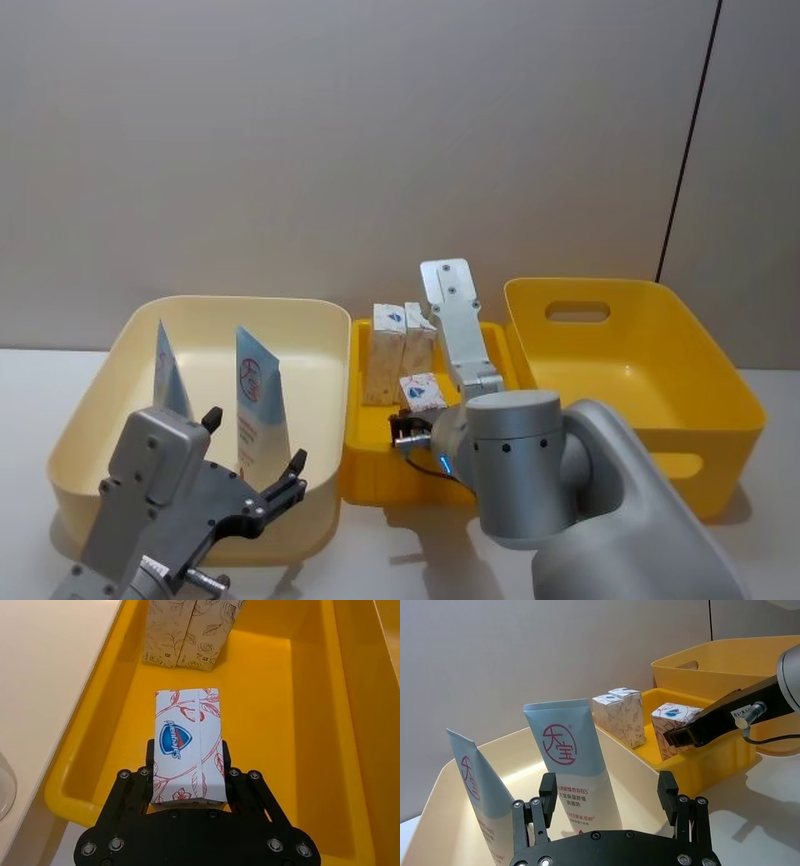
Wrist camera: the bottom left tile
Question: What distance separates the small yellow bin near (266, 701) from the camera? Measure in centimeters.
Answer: about 27.6 centimeters

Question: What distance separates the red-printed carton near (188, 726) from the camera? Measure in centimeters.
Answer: about 14.7 centimeters

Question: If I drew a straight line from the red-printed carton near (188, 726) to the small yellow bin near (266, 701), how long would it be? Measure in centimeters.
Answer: about 15.4 centimeters

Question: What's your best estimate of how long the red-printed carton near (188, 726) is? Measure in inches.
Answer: about 2.3 inches

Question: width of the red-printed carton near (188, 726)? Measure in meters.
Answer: about 0.034 meters

